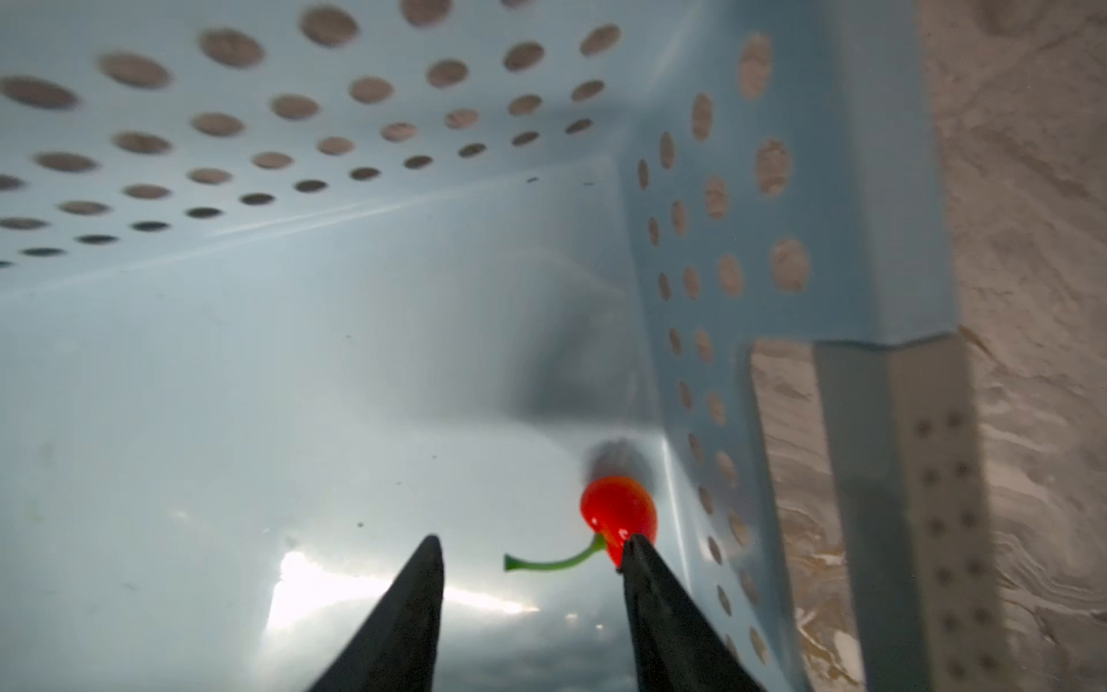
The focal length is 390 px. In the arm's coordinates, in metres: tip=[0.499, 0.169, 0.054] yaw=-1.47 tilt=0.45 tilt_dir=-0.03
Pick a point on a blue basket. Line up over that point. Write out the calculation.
Blue basket: at (405, 255)
Spot straight below the gripper: (535, 497)
Error right in the image ~ -0.043 m
Error up in the image ~ 0.075 m
Image right, in the arm's axes = (cos(yaw), sin(yaw)) = (cos(-1.47), sin(-1.47)) = (0.101, -0.995)
Image up, in the arm's axes = (-sin(yaw), cos(yaw)) = (0.995, 0.101)
Move = error right * image right + error up * image up = -0.043 * (0.101, -0.995) + 0.075 * (0.995, 0.101) = (0.070, 0.050) m
Goal = tip + move = (0.499, 0.169) + (0.070, 0.050) = (0.569, 0.219) m
Distance to move = sqrt(0.070**2 + 0.050**2) = 0.086 m
Lined up already (within 0.02 m)? 0.086 >= 0.02, so no
